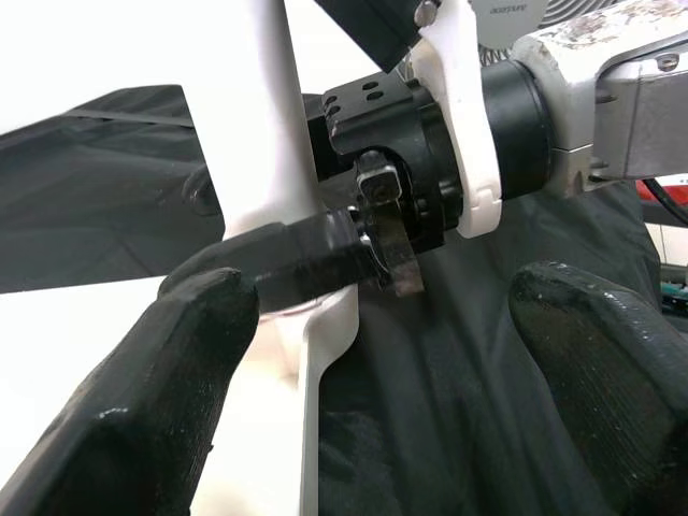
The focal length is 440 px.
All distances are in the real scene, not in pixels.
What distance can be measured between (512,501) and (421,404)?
0.04m

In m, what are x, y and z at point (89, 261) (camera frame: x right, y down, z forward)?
(-0.154, 0.003, 0.260)

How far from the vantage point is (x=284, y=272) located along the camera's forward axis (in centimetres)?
12.3

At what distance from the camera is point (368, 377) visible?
0.18 meters

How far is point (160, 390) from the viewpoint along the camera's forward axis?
61 millimetres

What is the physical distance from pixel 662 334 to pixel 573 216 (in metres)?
0.21

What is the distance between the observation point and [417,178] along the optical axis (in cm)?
12.6

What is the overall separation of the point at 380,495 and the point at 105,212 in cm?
26.8

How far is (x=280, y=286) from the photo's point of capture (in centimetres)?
12.6

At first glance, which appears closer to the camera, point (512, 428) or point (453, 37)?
point (453, 37)

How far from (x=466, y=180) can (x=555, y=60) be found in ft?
0.13

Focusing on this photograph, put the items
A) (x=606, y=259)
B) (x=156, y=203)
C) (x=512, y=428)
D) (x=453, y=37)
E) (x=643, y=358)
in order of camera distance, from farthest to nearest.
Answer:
(x=156, y=203)
(x=606, y=259)
(x=512, y=428)
(x=453, y=37)
(x=643, y=358)

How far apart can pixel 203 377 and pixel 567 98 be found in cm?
11.5

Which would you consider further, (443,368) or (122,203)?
(122,203)

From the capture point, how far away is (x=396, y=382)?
177 mm

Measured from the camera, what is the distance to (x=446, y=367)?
0.18m

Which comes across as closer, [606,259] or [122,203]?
[606,259]

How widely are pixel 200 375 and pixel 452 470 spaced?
11.2 cm

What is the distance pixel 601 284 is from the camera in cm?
7.5

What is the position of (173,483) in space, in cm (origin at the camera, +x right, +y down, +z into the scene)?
(-2.5, 3.3, 6.4)

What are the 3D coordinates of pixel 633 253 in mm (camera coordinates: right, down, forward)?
(151, -1, 230)

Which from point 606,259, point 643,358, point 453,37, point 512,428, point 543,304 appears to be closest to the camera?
point 643,358

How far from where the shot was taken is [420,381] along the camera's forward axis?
0.577 feet
